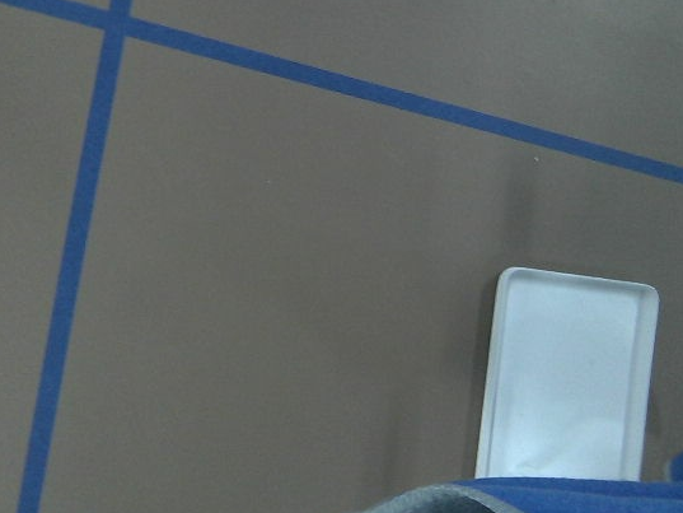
sensor-to-spot at pixel <560, 7> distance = 34.6 cm
the spot at pixel <548, 24> camera depth = 34.4 cm
depth of the spot at pixel <626, 452> = 35.3 cm
point-to-point distance the spot at pixel <499, 292>–the spot at pixel <144, 469> = 21.3 cm
the spot at pixel <305, 404> distance from viewpoint = 32.0 cm
distance between the spot at pixel <528, 395> and the spot at pixel <548, 24> = 21.6 cm
estimated 3D distance, the spot at pixel <560, 7> to the spot at pixel <626, 452> = 26.7 cm
